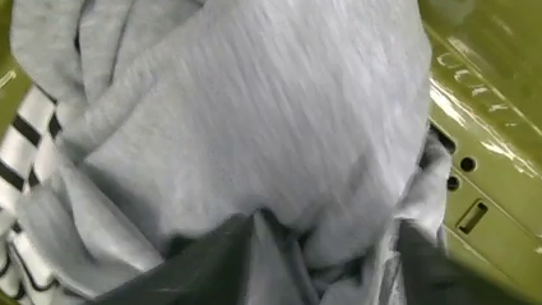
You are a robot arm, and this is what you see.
[request] how far sideways is the grey garment at (241, 64) from the tool tip
[reply] 26 mm to the left
[request] If the hand keeps moving straight where it points, how far until the fingertips are level with the grey garment at (241, 64)?
[reply] 41 mm
